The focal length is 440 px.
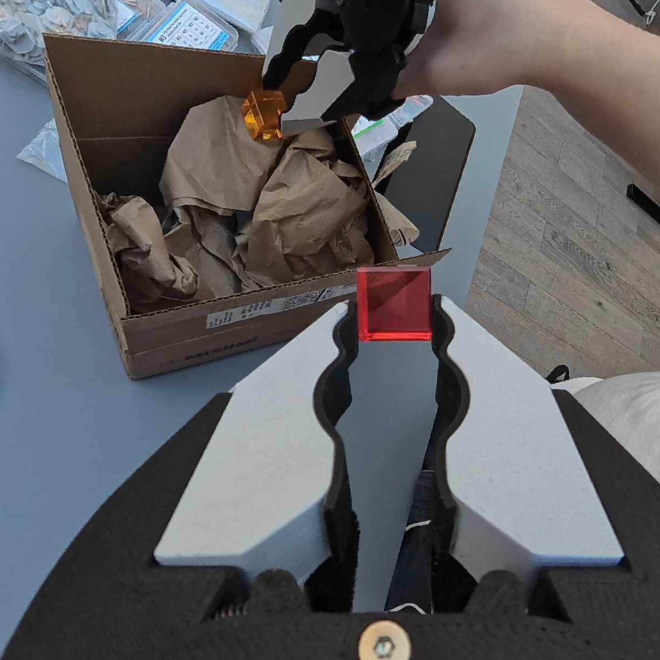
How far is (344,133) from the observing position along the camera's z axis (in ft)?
1.204

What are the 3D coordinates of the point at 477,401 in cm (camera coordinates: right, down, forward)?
(3.2, 1.5, 8.7)

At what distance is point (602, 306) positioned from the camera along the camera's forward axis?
1827 mm

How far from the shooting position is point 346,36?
24.8 centimetres

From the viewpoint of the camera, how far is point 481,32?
24.3 cm

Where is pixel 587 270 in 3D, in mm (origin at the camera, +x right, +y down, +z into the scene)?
(1197, -273, 1844)

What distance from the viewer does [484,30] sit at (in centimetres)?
24.2

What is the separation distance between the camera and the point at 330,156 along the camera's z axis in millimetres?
363

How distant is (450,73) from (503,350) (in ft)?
0.745

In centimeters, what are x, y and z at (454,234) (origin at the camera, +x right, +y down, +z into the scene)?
(17.9, -13.1, 58.6)

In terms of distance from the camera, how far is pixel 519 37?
0.241 meters

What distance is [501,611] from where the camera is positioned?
0.172 feet

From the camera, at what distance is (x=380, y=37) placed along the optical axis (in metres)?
0.227

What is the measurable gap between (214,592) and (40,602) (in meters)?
0.023
